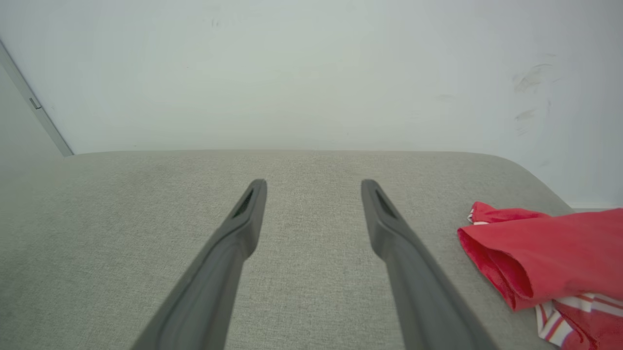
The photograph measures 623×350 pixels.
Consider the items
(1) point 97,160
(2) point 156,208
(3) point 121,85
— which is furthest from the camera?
(3) point 121,85

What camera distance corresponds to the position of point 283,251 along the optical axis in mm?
284

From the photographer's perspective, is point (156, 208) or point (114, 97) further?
point (114, 97)

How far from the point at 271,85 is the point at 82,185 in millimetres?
446

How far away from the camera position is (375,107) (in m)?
0.606

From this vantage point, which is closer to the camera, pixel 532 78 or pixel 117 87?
pixel 532 78

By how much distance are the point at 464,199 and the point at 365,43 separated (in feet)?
1.280

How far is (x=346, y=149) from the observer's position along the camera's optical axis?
2.229ft

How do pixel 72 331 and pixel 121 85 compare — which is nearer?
pixel 72 331

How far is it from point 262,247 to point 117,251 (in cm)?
18.8

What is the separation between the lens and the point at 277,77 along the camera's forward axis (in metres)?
0.591

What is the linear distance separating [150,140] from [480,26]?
0.930 meters

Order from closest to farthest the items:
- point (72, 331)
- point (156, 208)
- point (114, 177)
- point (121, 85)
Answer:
point (72, 331)
point (156, 208)
point (114, 177)
point (121, 85)

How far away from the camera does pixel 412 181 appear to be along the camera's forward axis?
0.394 meters

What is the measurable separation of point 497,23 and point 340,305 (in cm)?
62.8

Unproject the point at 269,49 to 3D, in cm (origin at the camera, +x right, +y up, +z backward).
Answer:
(-9.8, 29.2, -55.9)

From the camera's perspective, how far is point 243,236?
0.082m

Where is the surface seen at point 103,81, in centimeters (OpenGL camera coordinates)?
(-58.9, 26.1, -65.5)

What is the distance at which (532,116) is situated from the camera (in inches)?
22.74

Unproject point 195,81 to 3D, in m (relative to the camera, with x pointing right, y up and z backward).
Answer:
(-0.304, 0.242, -0.622)

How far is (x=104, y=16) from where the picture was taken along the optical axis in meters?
0.556

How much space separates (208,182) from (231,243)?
37.5 centimetres

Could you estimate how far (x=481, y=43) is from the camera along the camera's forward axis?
1.663 feet
